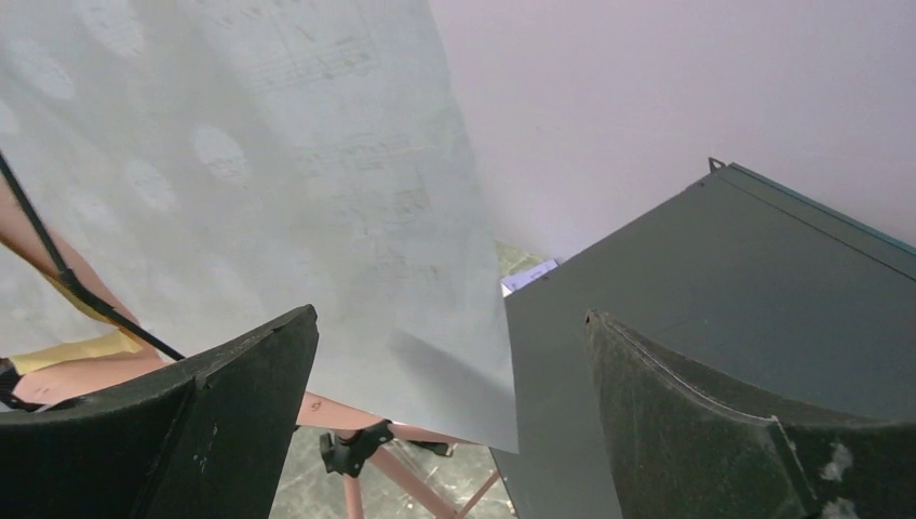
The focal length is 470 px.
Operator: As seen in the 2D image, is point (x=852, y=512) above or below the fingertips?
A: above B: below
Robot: B
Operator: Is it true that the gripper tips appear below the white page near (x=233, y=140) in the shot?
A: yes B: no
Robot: A
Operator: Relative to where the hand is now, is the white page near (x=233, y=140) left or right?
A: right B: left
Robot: B
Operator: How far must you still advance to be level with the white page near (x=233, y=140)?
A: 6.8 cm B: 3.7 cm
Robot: B
